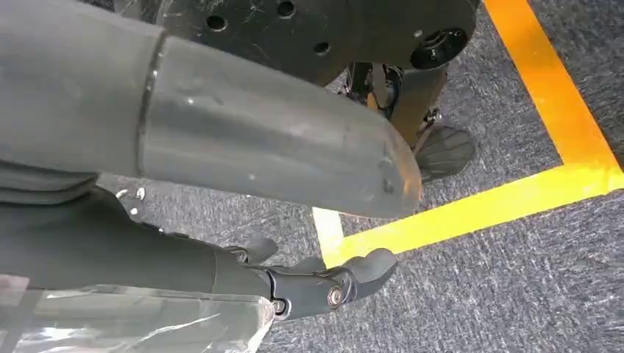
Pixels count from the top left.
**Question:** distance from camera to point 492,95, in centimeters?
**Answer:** 55

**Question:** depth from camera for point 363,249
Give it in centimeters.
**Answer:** 63

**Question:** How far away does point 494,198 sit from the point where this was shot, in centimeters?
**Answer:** 53

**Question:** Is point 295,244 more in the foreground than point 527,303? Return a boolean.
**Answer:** False

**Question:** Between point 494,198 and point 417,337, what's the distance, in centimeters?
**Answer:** 27

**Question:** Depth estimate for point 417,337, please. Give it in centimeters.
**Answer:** 55

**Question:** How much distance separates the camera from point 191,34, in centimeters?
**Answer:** 15

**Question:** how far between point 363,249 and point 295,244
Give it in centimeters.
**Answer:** 16

